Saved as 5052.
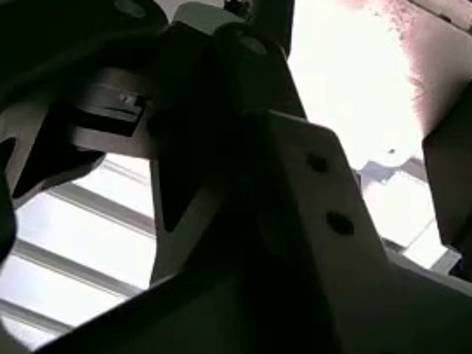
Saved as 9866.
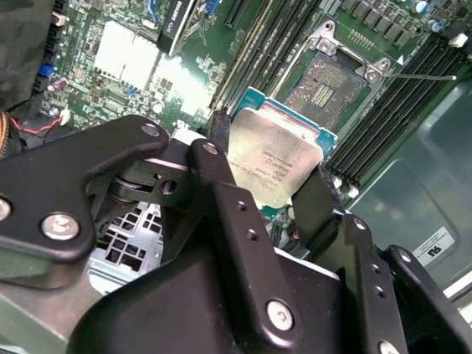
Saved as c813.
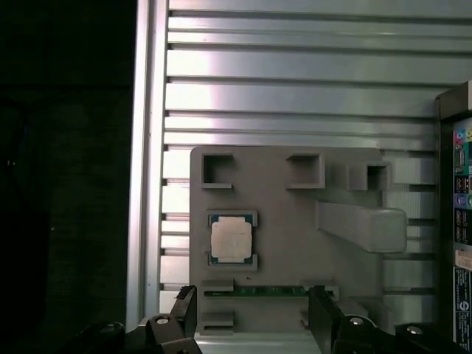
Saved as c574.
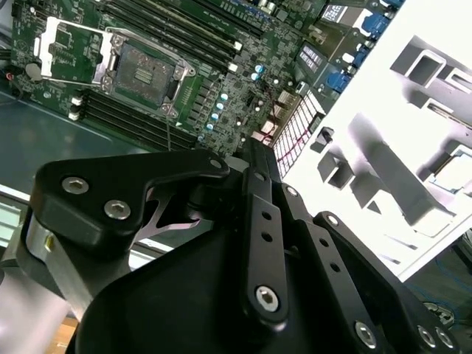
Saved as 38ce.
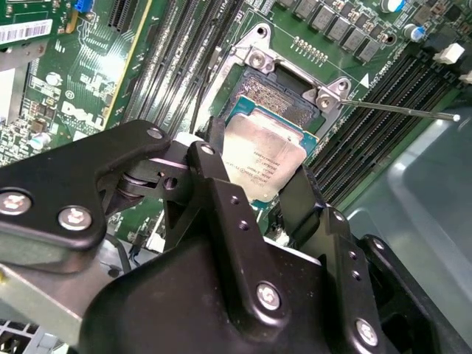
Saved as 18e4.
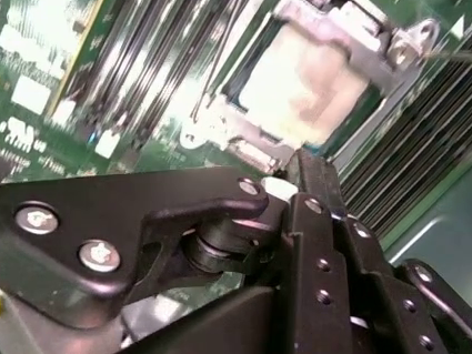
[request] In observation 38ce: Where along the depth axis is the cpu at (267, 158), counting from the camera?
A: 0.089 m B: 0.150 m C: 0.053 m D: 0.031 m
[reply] B
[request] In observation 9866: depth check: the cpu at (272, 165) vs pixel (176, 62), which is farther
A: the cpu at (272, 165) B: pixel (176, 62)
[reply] B
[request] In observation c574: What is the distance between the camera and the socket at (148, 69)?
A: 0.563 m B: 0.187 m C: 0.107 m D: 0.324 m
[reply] D
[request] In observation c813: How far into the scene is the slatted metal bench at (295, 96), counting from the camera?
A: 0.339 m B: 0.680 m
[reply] A
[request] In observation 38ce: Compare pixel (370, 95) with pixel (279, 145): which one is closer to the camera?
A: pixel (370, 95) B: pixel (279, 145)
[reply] B
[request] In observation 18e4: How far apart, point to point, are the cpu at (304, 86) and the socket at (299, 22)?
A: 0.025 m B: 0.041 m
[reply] A
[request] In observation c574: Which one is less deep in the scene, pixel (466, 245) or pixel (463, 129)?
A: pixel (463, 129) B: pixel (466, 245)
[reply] A
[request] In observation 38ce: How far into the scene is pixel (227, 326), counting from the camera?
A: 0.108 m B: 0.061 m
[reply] B
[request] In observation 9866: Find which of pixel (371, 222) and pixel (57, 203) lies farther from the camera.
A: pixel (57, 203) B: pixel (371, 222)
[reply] B
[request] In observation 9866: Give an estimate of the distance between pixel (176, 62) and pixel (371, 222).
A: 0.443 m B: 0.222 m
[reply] B
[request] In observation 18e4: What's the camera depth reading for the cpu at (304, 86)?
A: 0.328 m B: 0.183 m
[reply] B
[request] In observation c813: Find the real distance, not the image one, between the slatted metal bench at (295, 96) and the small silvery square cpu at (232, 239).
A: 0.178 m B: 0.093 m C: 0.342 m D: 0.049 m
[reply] A
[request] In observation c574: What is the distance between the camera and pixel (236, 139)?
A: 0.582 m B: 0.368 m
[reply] B
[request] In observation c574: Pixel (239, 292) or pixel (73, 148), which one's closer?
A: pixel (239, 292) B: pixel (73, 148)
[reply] A
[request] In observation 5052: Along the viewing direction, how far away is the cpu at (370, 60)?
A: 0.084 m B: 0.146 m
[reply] B
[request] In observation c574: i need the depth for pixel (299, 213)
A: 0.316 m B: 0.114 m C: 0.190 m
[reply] B
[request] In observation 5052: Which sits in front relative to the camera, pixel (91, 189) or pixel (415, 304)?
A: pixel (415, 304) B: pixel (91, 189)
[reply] A
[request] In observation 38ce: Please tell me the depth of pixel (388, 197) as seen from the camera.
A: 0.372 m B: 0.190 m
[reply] B
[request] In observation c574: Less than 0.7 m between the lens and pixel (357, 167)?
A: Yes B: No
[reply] A
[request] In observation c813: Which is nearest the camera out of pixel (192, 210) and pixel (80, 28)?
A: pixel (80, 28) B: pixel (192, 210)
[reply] B
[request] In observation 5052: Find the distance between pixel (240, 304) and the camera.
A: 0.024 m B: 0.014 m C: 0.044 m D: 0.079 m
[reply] D
